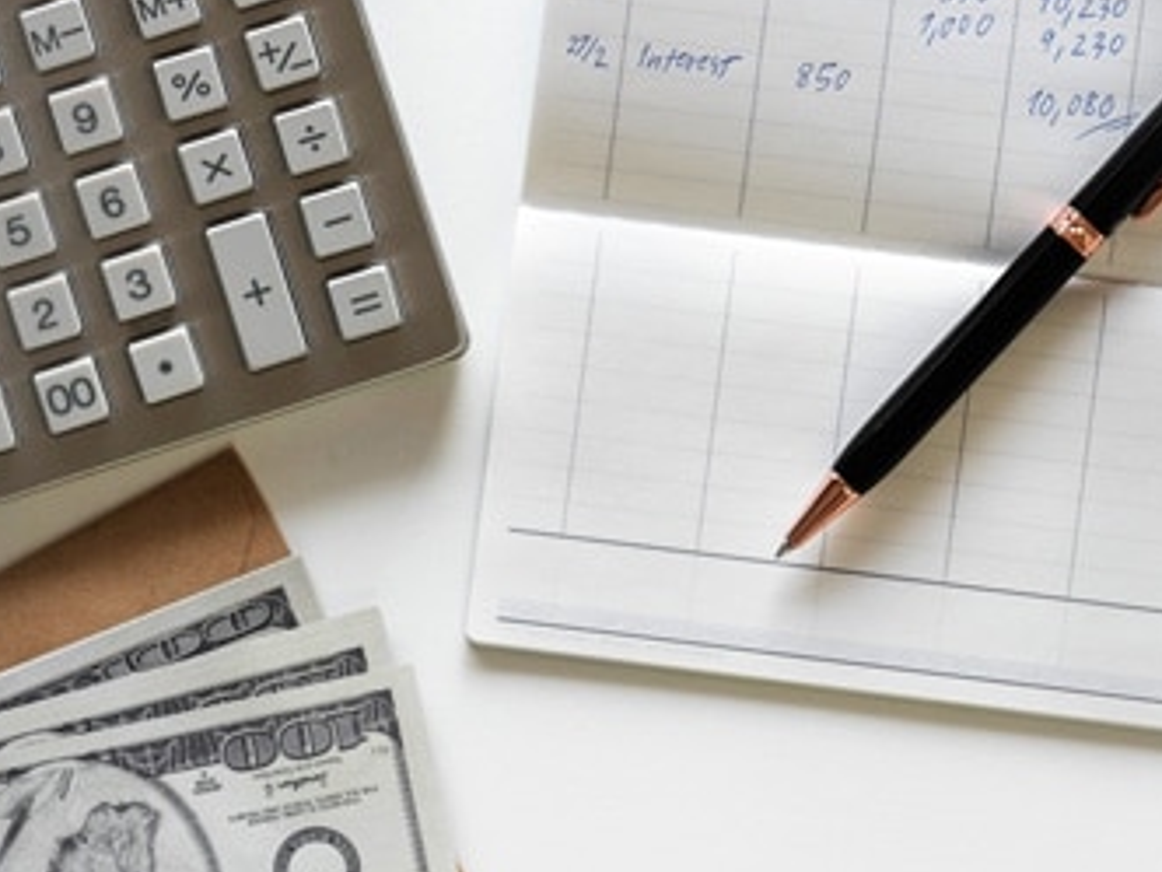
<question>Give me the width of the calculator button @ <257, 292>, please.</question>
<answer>Something like 1.1 cm.</answer>
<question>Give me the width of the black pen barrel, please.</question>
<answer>Something like 1.0 cm.</answer>
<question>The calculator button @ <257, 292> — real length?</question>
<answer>Best guess, 2.7 cm.</answer>
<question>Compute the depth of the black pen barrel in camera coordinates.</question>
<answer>62.4 cm, roughly.</answer>
